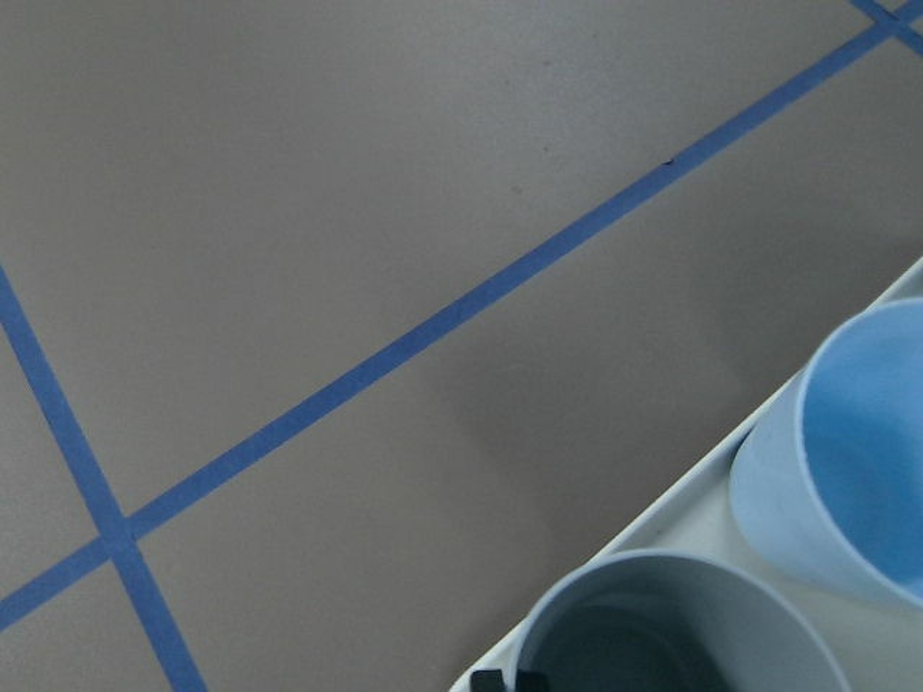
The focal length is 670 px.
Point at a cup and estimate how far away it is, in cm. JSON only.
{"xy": [642, 620], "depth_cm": 21.7}
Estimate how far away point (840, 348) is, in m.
0.187
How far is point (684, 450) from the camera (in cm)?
24.5
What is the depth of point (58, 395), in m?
0.266
